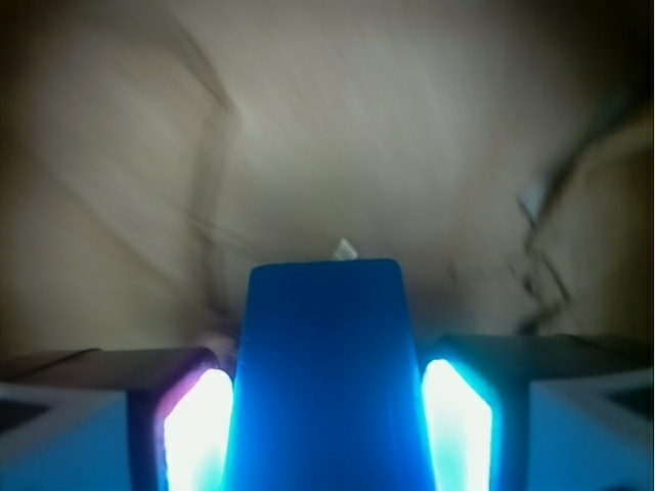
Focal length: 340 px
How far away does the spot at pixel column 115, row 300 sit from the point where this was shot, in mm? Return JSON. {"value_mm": 108}
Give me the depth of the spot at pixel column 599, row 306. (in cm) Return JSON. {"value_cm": 11.1}
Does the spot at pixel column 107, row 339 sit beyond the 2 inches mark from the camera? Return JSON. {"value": true}
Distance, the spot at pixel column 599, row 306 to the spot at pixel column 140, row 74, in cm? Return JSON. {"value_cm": 16.9}
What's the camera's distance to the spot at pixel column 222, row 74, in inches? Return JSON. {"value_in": 3.8}
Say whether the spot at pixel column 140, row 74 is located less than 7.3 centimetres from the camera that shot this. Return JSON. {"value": false}
